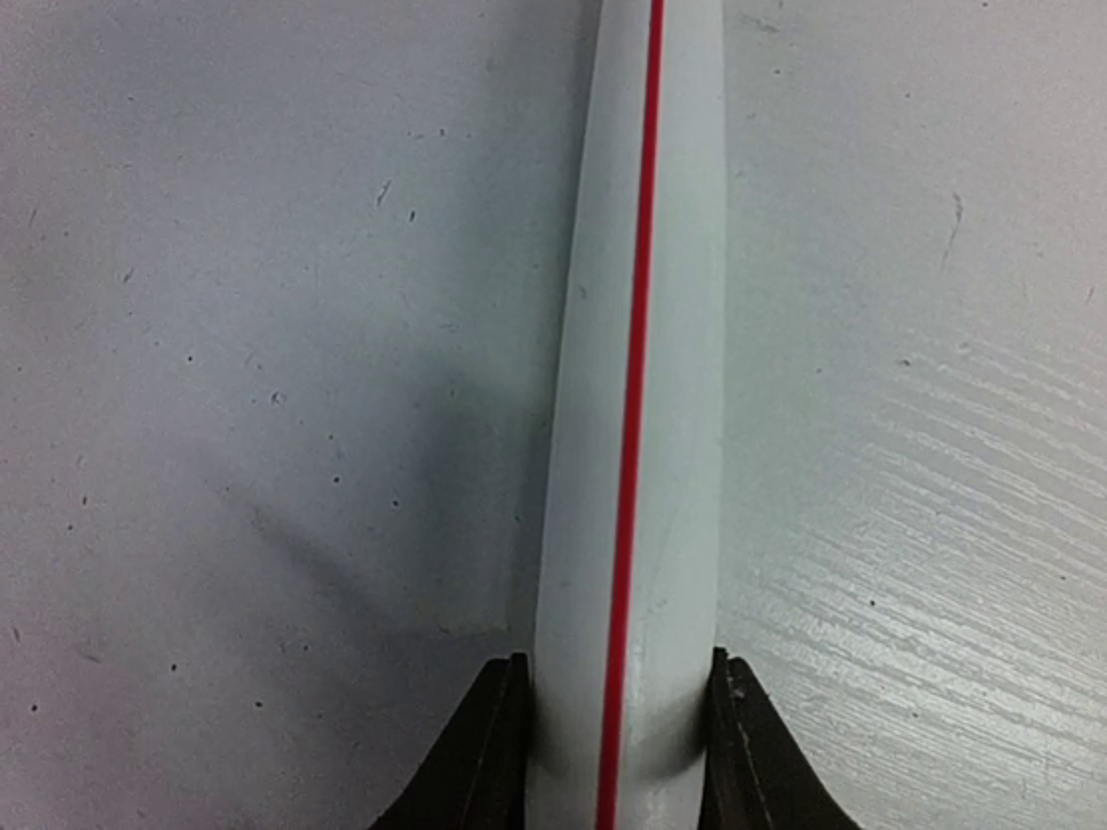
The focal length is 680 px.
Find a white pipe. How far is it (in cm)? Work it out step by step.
Pixel: (667, 273)
Endpoints: (561, 347), (724, 360)
Apparent span = sqrt((724 - 561)**2 + (360 - 347)**2) = 164 px
Actual span ~ 2.8 cm
Depth = focal length * actual span / apparent span = 680 * 2.8 / 164 = 11.6 cm
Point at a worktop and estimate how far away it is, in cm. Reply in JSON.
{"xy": [996, 474], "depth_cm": 10.4}
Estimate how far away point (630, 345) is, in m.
0.108
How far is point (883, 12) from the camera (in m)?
0.143
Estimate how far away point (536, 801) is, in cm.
8.0
